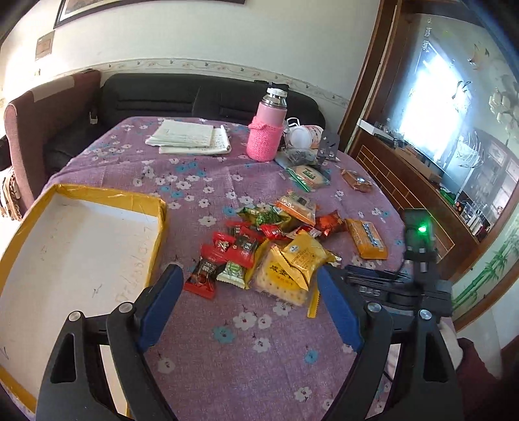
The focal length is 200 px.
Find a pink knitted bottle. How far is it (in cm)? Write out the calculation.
Position in the image: (265, 127)
Endpoints: (252, 121), (283, 128)
Size in the image = sqrt((283 - 252)**2 + (128 - 121)**2) = 32 px
Actual size ~ 7.4 cm
Distance from the camera = focal length * actual size / size in the image = 200 * 7.4 / 32 = 46.2 cm
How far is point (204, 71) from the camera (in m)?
1.30
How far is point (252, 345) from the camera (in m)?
0.18
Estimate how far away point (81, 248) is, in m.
0.20
